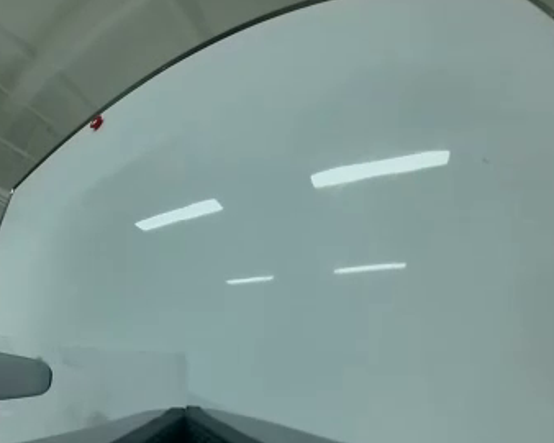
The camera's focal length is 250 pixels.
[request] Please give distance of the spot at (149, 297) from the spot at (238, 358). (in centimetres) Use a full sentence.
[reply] The real-world distance between the spot at (149, 297) and the spot at (238, 358) is approximately 9cm.
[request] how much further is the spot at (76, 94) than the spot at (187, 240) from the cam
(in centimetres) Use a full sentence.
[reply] Subtracting the depth of the spot at (187, 240) from that of the spot at (76, 94) gives 182cm.
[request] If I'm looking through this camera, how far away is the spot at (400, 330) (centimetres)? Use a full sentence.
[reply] The distance between the lens and the spot at (400, 330) is 12cm.
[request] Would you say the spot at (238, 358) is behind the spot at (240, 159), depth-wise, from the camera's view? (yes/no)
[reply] No
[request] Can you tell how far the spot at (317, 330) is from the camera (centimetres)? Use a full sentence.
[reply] The estimated depth of the spot at (317, 330) from the camera is 13cm.
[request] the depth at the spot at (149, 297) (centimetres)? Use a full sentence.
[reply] The spot at (149, 297) is at a depth of 17cm.
